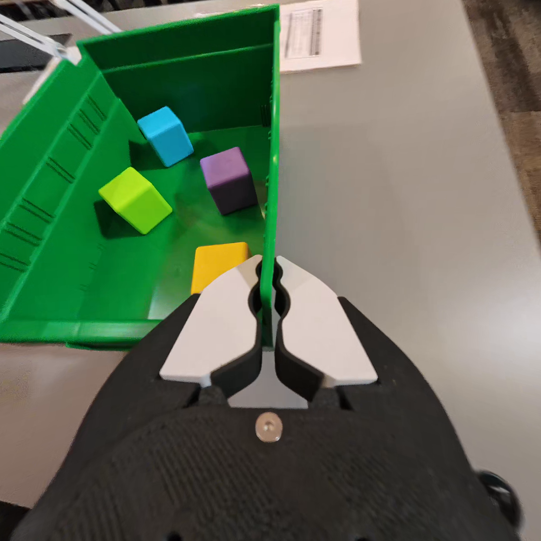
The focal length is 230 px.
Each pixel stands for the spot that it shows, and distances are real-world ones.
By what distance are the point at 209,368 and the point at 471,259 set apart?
251 millimetres

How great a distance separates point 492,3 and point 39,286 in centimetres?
257.3

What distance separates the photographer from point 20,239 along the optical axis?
174mm

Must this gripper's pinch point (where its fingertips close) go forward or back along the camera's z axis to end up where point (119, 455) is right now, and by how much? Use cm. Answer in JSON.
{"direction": "back", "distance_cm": 10.0}

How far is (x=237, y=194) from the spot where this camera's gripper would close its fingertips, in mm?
105

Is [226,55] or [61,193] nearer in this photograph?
[61,193]

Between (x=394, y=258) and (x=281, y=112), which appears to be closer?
(x=394, y=258)

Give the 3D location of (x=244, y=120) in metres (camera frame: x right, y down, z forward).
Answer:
(-0.033, -0.190, 0.287)

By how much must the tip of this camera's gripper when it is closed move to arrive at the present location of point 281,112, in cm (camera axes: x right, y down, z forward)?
(1.5, -20.9, 16.4)

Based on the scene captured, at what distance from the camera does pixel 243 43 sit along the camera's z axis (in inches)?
8.88

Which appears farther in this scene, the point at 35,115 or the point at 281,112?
the point at 281,112

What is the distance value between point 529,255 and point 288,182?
0.782ft

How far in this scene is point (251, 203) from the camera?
23.6 centimetres

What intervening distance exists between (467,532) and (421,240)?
0.750ft

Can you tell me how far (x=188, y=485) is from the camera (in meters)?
0.042

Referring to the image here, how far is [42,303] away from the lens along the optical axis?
182mm

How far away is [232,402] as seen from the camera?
0.193m

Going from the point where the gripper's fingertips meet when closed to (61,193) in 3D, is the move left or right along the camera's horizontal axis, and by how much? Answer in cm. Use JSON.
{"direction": "left", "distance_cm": 19.0}

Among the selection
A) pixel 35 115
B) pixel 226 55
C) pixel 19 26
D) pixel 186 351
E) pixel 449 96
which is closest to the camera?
pixel 186 351

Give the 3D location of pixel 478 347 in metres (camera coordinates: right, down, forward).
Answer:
(0.169, 0.062, 0.185)

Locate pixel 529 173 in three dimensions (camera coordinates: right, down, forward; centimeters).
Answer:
(112.6, -41.9, 98.6)

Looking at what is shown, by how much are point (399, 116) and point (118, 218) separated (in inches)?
13.92

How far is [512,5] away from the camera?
1368 millimetres

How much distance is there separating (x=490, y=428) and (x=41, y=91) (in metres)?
0.452

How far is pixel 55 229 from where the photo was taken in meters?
0.197

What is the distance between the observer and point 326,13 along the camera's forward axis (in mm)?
370

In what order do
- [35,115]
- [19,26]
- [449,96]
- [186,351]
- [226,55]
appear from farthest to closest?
[19,26] > [449,96] > [226,55] > [35,115] > [186,351]
